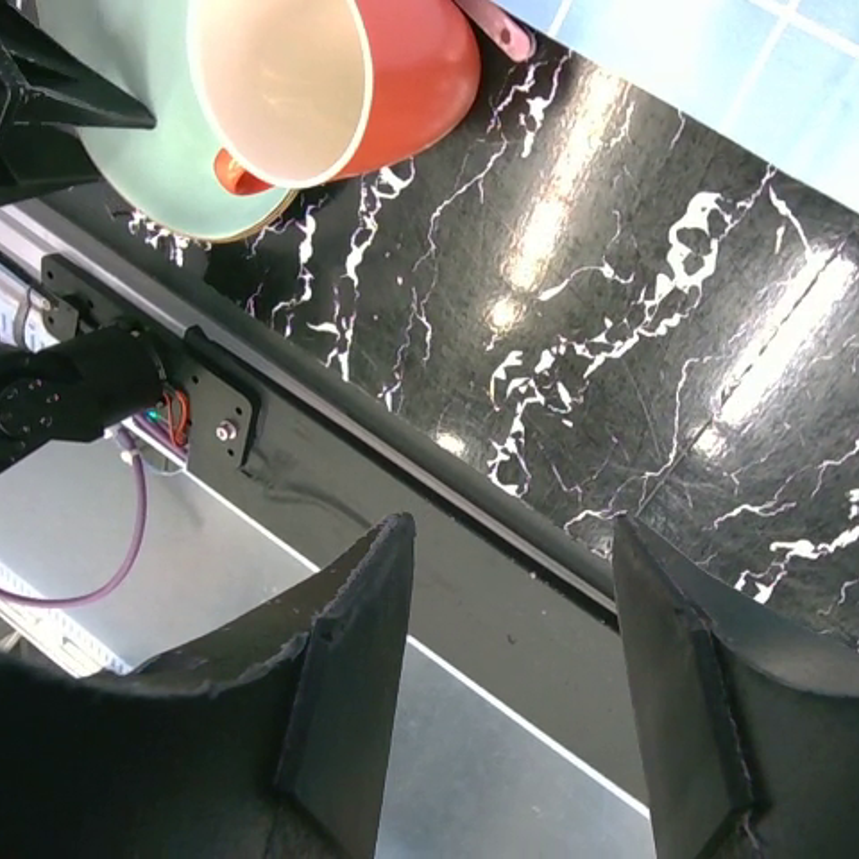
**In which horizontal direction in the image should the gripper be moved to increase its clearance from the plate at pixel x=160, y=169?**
right

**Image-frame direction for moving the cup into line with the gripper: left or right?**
right

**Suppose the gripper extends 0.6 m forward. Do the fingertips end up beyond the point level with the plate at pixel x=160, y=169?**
yes

